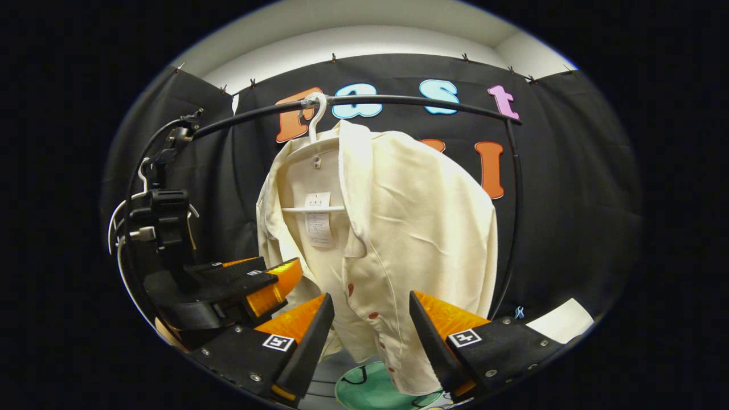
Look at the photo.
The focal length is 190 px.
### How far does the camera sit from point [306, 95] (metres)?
0.776 m

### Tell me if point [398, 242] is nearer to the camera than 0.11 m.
no

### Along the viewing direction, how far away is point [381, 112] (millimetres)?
739 mm

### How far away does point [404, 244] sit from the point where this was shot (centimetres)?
18.6 cm

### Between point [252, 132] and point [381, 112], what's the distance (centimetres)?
75.5 cm

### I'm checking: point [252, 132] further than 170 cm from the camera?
no

